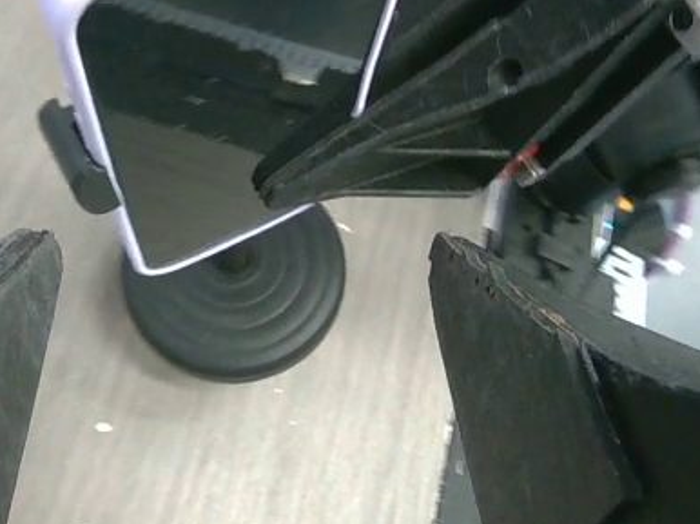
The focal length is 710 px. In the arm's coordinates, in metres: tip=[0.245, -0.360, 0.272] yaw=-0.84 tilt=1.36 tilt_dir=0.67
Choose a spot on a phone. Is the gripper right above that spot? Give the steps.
Phone: pixel (214, 9)
Where the gripper would land: (113, 411)
Error right in the picture ≈ -0.015 m (measured in the arm's xy plane; from this camera angle, the point appears right of the landing spot)
Error up in the picture ≈ 0.033 m
Picture right, in the arm's axes = (cos(yaw), sin(yaw)) = (cos(-0.84), sin(-0.84)) = (0.667, -0.745)
Picture up, in the arm's axes = (-sin(yaw), cos(yaw)) = (0.745, 0.667)
Move = error right * picture right + error up * picture up = -0.015 * (0.667, -0.745) + 0.033 * (0.745, 0.667) = (0.015, 0.033) m
Target = tip + move = (0.245, -0.360) + (0.015, 0.033) = (0.260, -0.327) m
Length of the move = sqrt(0.015^2 + 0.033^2) = 0.036 m
Lined up (within 0.02 m)? 0.036 >= 0.02, so no
